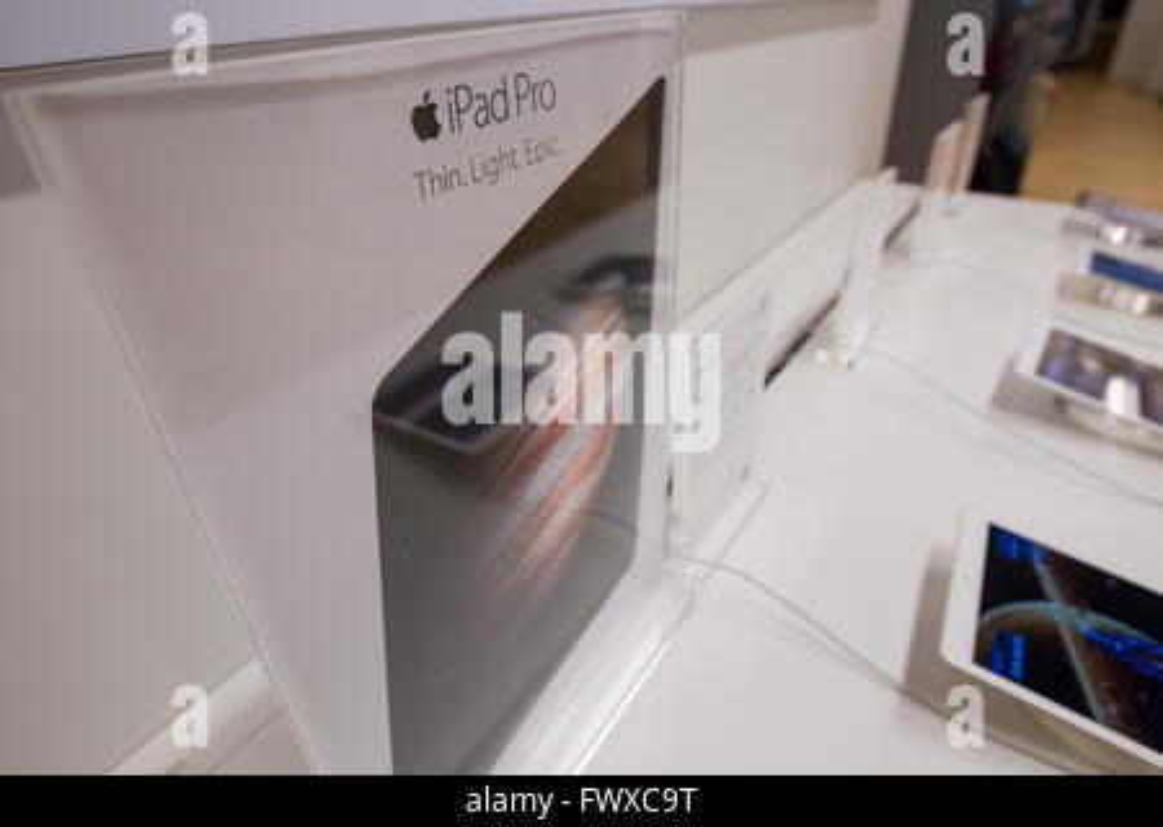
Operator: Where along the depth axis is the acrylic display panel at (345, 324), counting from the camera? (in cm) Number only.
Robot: 27.0
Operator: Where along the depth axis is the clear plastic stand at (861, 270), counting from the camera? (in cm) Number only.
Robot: 85.5
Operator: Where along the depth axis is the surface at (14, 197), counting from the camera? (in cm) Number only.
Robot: 30.2
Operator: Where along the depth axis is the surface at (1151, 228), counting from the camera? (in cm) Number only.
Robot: 124.1
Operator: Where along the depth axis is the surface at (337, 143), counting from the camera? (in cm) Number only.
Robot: 25.1
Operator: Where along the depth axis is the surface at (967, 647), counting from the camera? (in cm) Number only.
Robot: 48.8
